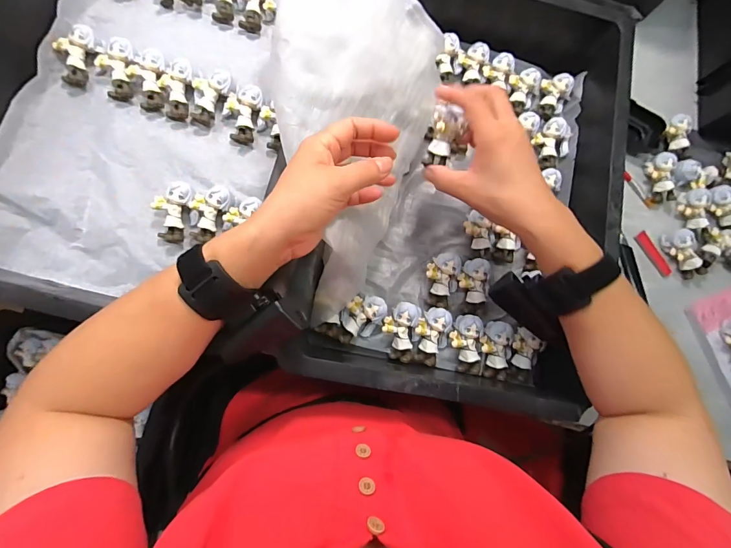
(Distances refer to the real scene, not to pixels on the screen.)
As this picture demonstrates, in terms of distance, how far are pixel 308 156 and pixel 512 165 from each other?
0.164 m

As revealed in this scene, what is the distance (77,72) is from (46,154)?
0.094 meters

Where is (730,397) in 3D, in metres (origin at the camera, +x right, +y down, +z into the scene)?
(0.425, 0.144, 0.424)

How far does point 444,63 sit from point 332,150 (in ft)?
0.866

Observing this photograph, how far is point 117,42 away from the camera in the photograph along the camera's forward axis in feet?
1.251

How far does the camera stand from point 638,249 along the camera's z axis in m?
0.458

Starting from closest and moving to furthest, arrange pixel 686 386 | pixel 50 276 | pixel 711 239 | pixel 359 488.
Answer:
1. pixel 359 488
2. pixel 686 386
3. pixel 50 276
4. pixel 711 239

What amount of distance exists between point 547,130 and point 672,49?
229 mm

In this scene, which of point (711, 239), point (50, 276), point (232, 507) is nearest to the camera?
point (232, 507)

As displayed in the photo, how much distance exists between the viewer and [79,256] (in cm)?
37.9

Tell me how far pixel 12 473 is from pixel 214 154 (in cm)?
31.7

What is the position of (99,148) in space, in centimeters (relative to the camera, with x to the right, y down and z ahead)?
(-28.3, -13.3, 38.8)

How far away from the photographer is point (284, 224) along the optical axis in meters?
0.243

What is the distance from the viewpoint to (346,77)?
316mm

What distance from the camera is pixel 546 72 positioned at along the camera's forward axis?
46.6 cm

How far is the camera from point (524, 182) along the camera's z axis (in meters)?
0.297

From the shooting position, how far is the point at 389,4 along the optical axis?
0.320 meters

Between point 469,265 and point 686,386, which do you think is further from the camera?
point 469,265

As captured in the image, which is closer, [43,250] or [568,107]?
[43,250]

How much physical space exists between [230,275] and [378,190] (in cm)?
14.7

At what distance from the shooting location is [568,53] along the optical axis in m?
0.444

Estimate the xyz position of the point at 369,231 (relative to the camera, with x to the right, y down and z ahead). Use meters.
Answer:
(0.004, -0.044, 0.376)
